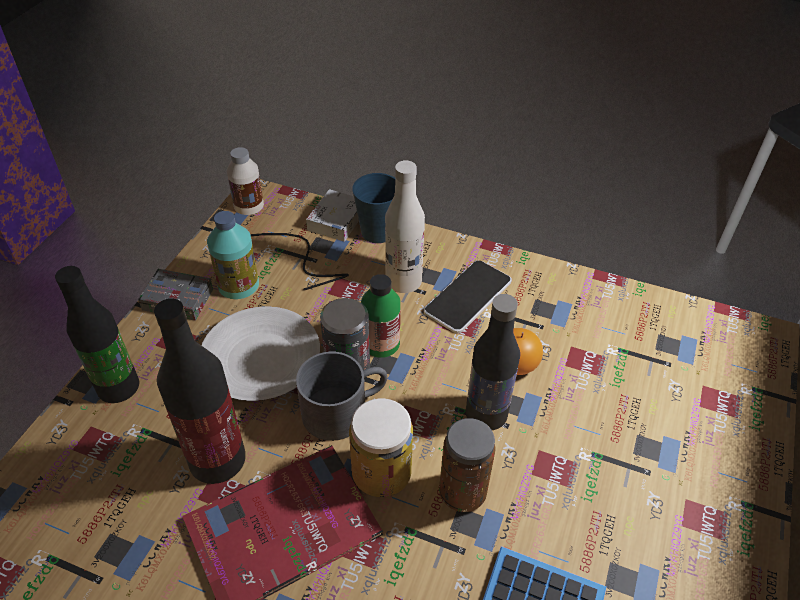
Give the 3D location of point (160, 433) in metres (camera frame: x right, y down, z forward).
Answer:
(-0.330, 0.184, 1.036)

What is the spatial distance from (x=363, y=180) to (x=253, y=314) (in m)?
0.299

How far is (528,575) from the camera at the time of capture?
88.9cm

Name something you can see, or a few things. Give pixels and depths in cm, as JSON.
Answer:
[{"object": "box", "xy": [334, 216], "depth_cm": 130.2}, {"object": "jar", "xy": [466, 464], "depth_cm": 87.4}]

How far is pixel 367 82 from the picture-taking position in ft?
9.385

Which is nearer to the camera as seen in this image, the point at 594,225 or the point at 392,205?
the point at 392,205

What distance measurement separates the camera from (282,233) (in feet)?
4.288

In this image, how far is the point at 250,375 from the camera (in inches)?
43.27

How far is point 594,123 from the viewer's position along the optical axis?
2.692 meters

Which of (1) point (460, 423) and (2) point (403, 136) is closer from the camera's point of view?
(1) point (460, 423)

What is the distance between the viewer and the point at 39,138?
6.938ft

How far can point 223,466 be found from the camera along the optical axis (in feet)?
3.156

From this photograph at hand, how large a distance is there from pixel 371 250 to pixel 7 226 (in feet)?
4.354

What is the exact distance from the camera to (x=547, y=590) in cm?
87.8

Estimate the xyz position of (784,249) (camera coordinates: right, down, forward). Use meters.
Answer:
(1.155, -0.152, 2.257)

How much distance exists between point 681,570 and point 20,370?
5.459 feet

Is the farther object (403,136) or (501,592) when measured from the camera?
(403,136)

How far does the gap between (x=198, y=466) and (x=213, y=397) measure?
0.460 feet
